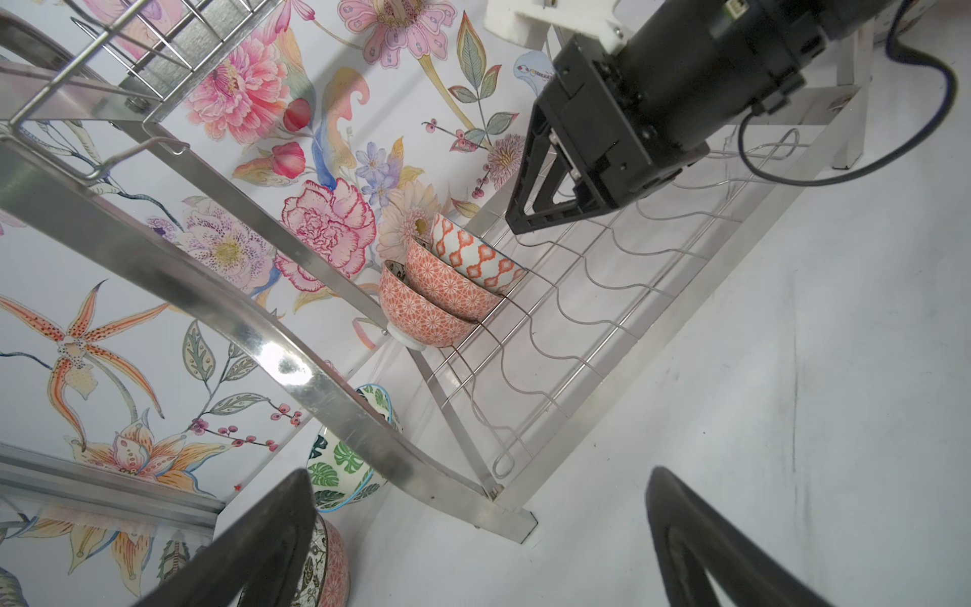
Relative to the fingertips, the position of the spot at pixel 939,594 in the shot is lower.
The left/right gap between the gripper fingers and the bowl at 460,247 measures 0.019 m left.
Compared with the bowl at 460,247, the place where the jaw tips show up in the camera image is lower.
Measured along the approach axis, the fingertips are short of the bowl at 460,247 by 0.242 m.
